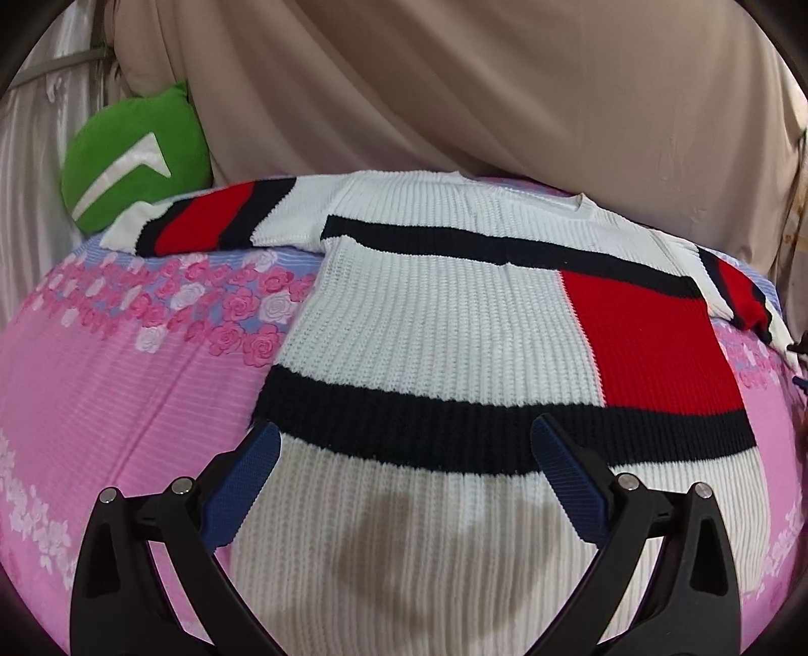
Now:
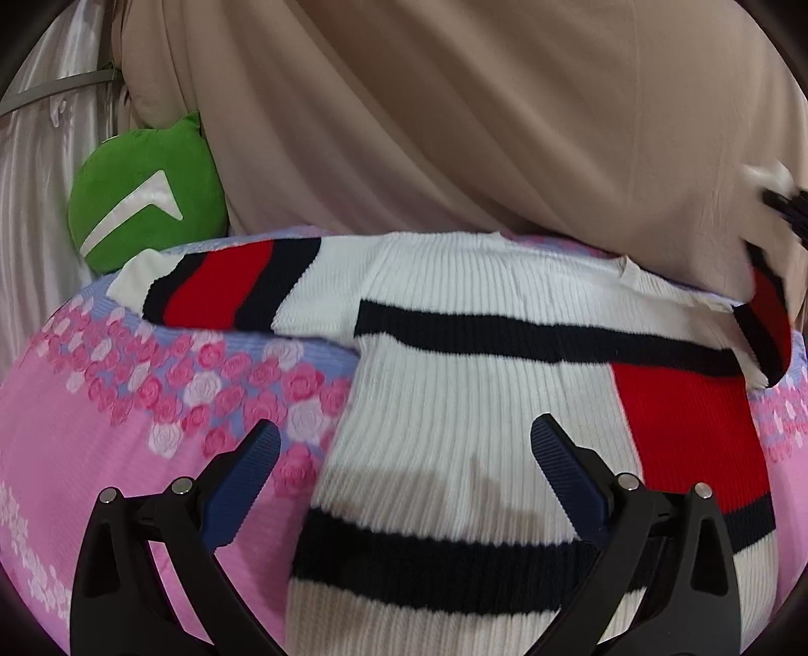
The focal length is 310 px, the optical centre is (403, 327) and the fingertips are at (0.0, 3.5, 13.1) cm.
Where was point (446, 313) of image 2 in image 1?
[402, 225]
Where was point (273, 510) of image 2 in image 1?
[240, 377]
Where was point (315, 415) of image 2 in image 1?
[284, 302]
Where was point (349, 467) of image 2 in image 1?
[309, 332]
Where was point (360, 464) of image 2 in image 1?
[319, 331]
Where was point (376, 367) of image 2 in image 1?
[337, 259]
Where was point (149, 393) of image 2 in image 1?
[140, 306]
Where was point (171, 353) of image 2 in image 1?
[161, 274]
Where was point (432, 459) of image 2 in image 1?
[385, 327]
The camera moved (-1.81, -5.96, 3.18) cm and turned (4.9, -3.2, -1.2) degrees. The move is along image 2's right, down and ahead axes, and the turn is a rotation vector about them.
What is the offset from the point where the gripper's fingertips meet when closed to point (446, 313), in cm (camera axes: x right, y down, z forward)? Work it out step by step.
Match in image 1: (402, 225)
Lens distortion: too large to triangulate
Estimated depth ≈ 25.2 cm
Right of the camera = (x - centre x) * depth / focal length = (446 - 403) * 25.2 / 310 = 3.5 cm
Down from the camera = (y - centre y) * depth / focal length = (313 - 327) * 25.2 / 310 = -1.1 cm
From the fingertips = (right, down, depth) - fingertips = (3.5, -1.1, 25.2) - (0.0, 3.5, 13.1) = (3.5, -4.6, 12.1) cm
Between the fingers? no
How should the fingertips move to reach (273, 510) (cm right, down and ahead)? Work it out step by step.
Match in image 1: (240, 377)
Lens distortion: too large to triangulate
Estimated depth ≈ 14.0 cm
Right of the camera ≈ -7.2 cm
Down from the camera ≈ 10.2 cm
From the fingertips = (right, down, depth) - fingertips = (-7.2, 10.2, 14.0) - (0.0, 3.5, 13.1) = (-7.2, 6.7, 0.9) cm
Between the fingers? no
